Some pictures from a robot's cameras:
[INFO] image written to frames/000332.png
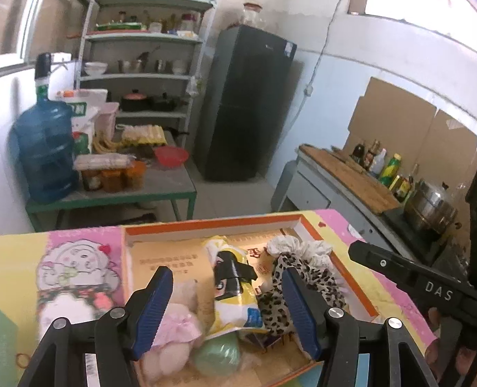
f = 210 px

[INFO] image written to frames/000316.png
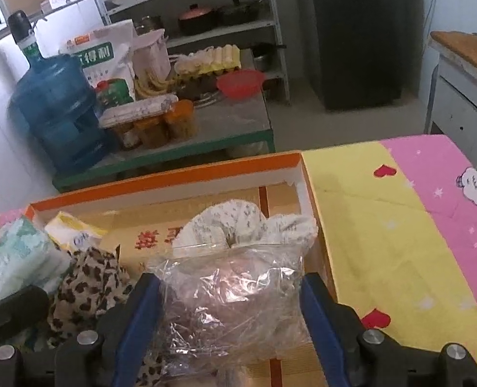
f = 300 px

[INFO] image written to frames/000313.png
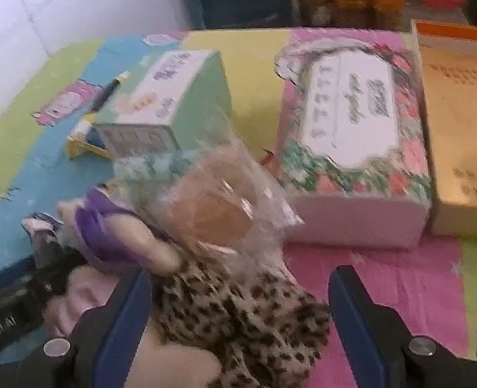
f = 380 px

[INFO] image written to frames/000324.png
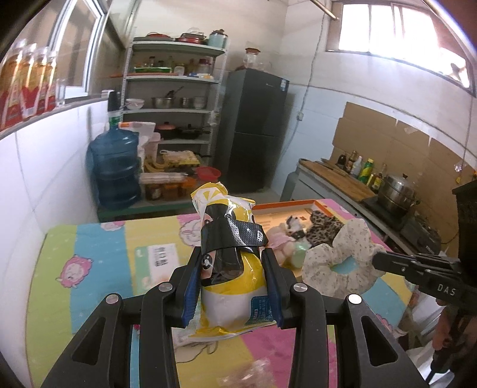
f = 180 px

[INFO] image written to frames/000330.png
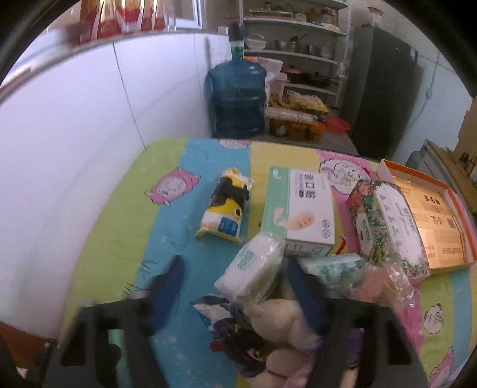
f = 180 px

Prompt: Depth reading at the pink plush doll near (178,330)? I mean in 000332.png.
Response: 13.7 centimetres

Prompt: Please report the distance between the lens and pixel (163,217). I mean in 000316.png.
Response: 26.4 centimetres

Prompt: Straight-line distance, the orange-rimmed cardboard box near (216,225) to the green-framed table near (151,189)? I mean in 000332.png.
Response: 64.7 centimetres

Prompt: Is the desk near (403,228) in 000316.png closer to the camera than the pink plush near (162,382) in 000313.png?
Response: no

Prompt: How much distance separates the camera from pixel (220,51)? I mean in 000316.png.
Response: 130.7 centimetres

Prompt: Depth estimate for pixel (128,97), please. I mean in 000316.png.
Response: 115.4 centimetres

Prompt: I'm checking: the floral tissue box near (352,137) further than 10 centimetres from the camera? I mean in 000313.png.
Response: yes

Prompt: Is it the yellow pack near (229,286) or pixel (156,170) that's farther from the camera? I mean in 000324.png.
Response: pixel (156,170)

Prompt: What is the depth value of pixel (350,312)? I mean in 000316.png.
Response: 8.9 centimetres

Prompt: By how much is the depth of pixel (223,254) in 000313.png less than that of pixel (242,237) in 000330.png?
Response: 4.5 centimetres

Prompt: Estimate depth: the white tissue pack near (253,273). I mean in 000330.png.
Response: 11.7 centimetres

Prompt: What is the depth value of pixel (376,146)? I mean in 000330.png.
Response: 151.8 centimetres

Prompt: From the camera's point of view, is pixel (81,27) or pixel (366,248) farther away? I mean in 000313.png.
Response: pixel (81,27)

